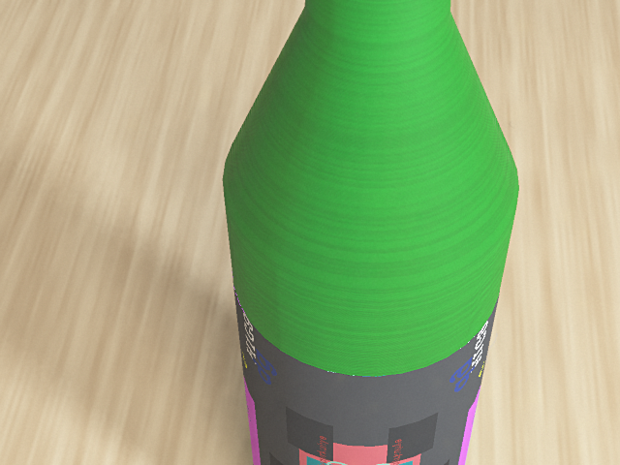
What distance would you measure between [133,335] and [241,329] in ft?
0.58

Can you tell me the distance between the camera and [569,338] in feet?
1.51

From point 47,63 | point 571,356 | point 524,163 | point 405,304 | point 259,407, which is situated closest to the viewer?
point 405,304

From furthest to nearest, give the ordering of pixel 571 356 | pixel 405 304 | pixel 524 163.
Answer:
1. pixel 524 163
2. pixel 571 356
3. pixel 405 304

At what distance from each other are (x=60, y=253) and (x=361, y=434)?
247 millimetres

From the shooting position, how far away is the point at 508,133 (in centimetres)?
54.5

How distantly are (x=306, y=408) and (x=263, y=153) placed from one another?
8.2cm

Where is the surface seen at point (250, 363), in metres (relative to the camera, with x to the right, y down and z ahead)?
(-0.017, 0.038, 0.302)

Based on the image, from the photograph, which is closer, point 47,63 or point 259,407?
point 259,407

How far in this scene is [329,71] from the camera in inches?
8.80

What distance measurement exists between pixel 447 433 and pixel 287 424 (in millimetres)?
48

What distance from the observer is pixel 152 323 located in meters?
0.47

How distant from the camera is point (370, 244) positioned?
23.8 centimetres

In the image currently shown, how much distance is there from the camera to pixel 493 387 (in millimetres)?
443

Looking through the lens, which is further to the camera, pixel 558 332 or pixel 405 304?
pixel 558 332

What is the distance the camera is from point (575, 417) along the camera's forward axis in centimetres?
43.3

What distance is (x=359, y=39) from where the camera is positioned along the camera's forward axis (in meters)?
0.22

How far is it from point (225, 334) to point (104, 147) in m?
0.14

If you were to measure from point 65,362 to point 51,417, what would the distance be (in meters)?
0.03

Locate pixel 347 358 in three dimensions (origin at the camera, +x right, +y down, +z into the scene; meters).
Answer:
(0.009, 0.032, 0.265)

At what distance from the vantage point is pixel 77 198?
0.52 meters

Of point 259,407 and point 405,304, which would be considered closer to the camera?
point 405,304

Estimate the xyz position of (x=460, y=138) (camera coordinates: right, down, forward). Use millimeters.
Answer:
(34, -21, 235)
